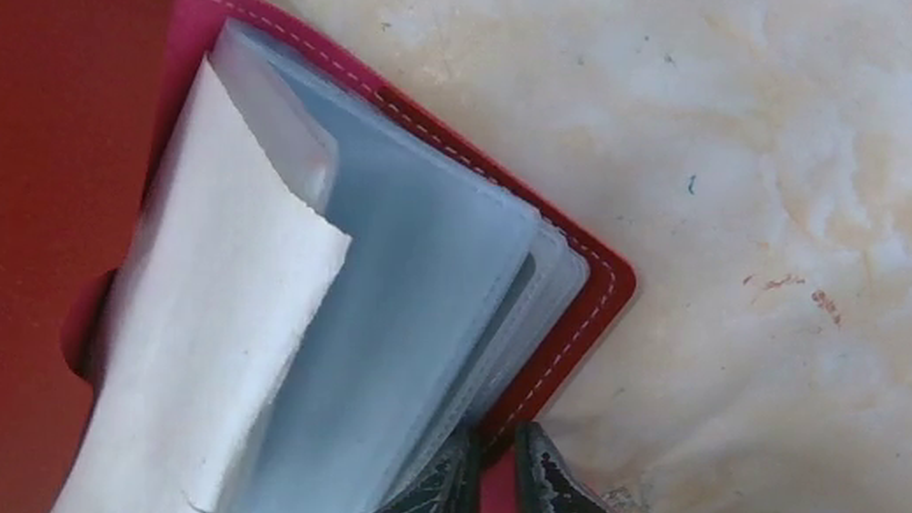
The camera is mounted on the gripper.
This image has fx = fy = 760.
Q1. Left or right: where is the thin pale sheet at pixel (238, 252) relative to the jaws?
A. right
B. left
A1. B

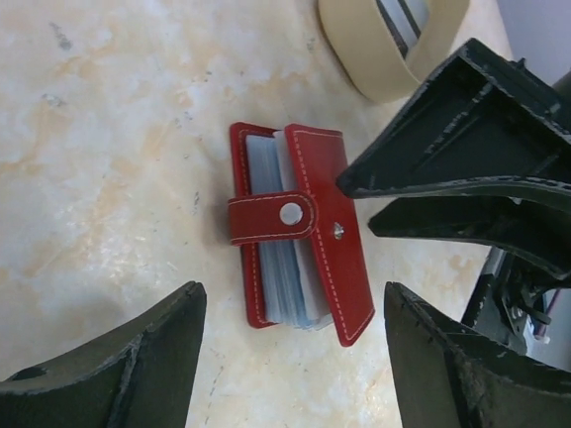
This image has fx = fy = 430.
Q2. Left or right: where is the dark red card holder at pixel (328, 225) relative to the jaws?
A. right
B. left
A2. A

